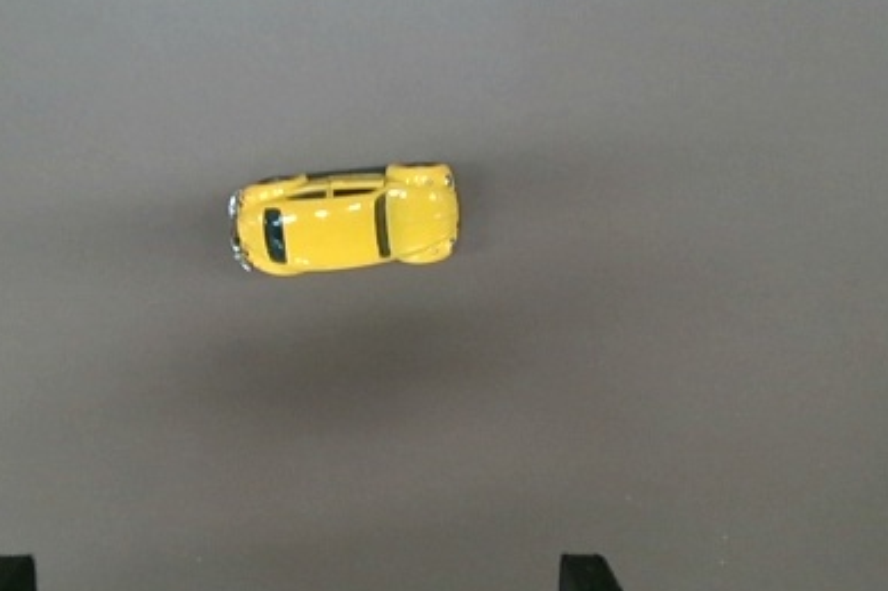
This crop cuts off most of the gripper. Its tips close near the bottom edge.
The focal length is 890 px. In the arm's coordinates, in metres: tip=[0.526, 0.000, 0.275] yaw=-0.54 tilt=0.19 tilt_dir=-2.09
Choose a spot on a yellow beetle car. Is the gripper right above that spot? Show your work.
Yellow beetle car: at (341, 220)
Spot straight below the gripper: (330, 223)
Gap right in the picture ≈ 0.005 m
Gap up in the picture ≈ 0.002 m
Picture right, in the arm's axes = (cos(yaw), sin(yaw)) = (cos(-0.54), sin(-0.54)) = (0.858, -0.514)
Picture up, in the arm's axes = (-sin(yaw), cos(yaw)) = (0.514, 0.858)
Move = gap right × picture right + gap up × picture up = 0.005 × (0.858, -0.514) + 0.002 × (0.514, 0.858) = (0.005, -0.001) m
Target = tip + move = (0.526, 0.000) + (0.005, -0.001) = (0.531, -0.001) m
Distance to move = √(0.005² + (-0.001)²) = 0.005 m
Lined up (within 0.02 m)? 0.005 < 0.02, so yes
